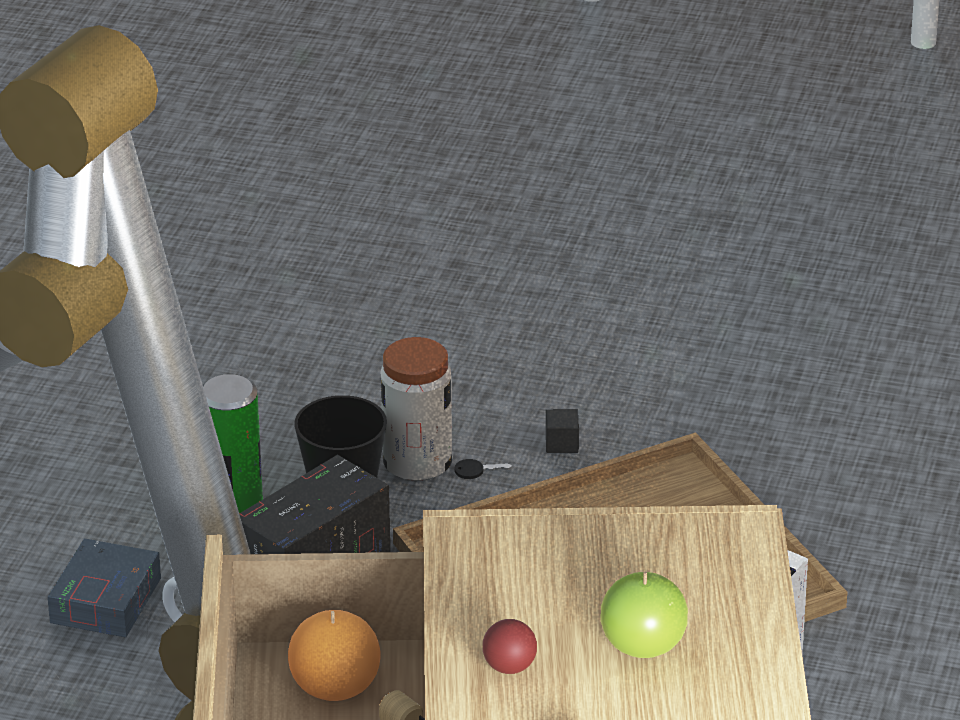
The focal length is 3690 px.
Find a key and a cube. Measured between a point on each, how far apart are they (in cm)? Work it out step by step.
Key: pixel (476, 468), depth ≈ 344.1 cm
Cube: pixel (562, 431), depth ≈ 345.0 cm
Offset across the image ≈ 8.7 cm
Depth offset = 345.0 − 344.1 = 0.9 cm
Total distance = √(offset across the image² + depth offset²) = √(8.7² + 0.9²) = 8.7 cm
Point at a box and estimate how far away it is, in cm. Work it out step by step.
Location: (104, 587)
Opposite edges: (59, 579), (149, 596)
Size in pixels = √((149 − 59)² + (596 − 579)²) = 92 px
Physical size ≈ 8.1 cm
Depth = focal length × physical size ÷ size in pixels = 3690 × 8.1 ÷ 92 = 324.9 cm
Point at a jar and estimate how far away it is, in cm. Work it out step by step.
Location: (417, 409)
Opposite edges: (416, 337), (416, 480)
Size in pixels = 480 − 337 = 143 px
Physical size ≈ 13.5 cm
Depth = focal length × physical size ÷ size in pixels = 3690 × 13.5 ÷ 143 = 348.4 cm
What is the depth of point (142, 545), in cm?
335.4
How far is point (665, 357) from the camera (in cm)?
359.2
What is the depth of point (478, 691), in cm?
265.2
